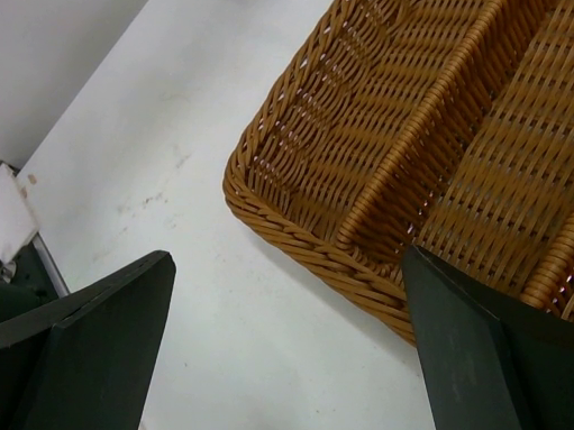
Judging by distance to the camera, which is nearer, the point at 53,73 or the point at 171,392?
the point at 171,392

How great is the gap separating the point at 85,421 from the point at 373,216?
0.159m

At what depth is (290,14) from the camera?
408 mm

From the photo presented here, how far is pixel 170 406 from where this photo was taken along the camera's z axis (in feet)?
1.026

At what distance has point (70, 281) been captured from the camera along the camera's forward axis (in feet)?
1.425

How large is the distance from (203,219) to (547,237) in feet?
0.815

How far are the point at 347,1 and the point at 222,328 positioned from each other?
0.236 m

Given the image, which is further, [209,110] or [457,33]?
[209,110]

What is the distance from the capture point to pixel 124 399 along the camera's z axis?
10.9cm

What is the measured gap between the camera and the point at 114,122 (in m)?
0.510

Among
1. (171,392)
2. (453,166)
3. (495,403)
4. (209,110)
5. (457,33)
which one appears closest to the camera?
(495,403)

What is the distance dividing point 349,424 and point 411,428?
3.4cm

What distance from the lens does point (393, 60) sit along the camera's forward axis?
0.309 meters

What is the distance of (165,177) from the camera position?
416 mm

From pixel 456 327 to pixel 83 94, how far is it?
0.605 meters

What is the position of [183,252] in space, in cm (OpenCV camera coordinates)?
(-8.4, 3.0, 36.4)

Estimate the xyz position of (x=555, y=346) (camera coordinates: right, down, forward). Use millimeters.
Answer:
(40, 19, 64)

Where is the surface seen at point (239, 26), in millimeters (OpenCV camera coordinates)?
(-48, -193, 445)

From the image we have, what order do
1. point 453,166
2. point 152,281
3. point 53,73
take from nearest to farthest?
point 152,281, point 453,166, point 53,73

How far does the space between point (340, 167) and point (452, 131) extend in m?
0.083

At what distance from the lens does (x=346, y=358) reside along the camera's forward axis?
0.841 feet

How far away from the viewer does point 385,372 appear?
24.1 centimetres
